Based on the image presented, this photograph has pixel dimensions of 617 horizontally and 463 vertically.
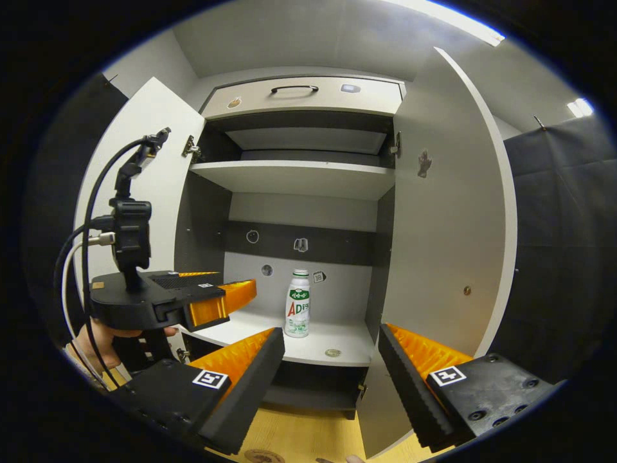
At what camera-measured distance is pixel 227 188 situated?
603mm

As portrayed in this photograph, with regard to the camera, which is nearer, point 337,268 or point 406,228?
point 406,228

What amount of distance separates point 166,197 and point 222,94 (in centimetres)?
35.4

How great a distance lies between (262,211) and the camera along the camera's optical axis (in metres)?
0.633

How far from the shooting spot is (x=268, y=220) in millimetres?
627

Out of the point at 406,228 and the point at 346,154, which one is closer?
the point at 406,228

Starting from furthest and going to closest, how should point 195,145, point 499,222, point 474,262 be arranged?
point 195,145, point 474,262, point 499,222

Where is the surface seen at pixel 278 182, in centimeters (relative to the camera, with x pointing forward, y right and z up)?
(51.4, -7.9, 14.4)

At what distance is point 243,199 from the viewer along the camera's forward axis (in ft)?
2.117

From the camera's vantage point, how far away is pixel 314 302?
0.587 meters

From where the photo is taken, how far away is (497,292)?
0.087 metres

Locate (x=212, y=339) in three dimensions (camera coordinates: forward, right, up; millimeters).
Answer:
(364, -222, -268)

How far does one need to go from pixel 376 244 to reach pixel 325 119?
1.301ft

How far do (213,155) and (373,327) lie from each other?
2.222 feet

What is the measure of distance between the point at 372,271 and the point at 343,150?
0.442 meters

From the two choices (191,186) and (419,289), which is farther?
(191,186)

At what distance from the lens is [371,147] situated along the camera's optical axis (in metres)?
0.561

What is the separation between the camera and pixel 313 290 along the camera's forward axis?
59.1cm

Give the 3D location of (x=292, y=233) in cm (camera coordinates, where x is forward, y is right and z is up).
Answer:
(61.4, -4.7, -0.5)

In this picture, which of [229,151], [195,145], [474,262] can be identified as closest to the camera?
[474,262]

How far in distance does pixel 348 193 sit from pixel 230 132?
0.418 metres

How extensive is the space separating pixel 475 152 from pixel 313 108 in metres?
0.384

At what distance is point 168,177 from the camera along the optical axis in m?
0.345
